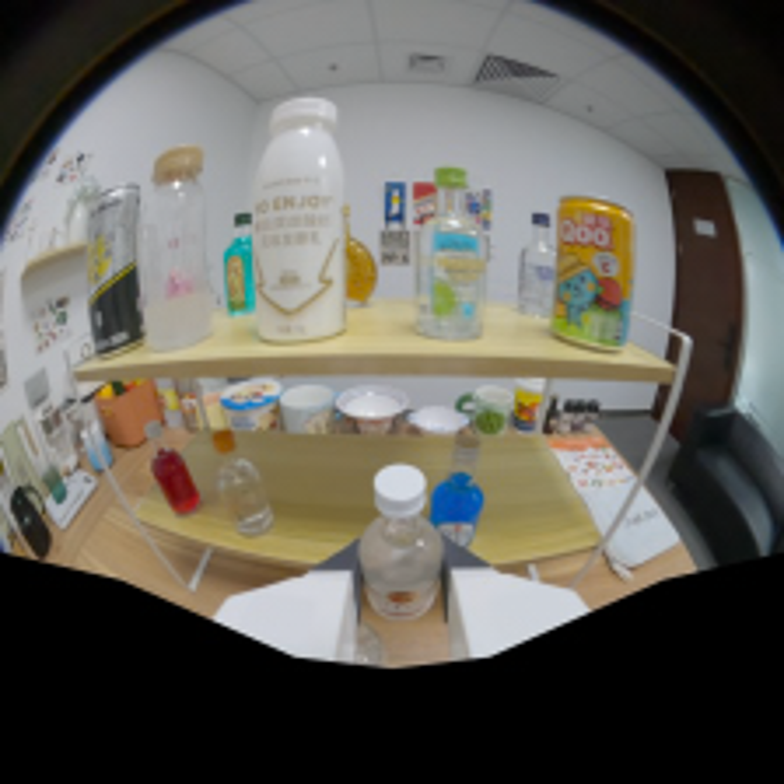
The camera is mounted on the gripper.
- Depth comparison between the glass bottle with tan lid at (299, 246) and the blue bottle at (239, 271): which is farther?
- The blue bottle.
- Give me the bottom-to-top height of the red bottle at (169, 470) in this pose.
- 9.7 cm.
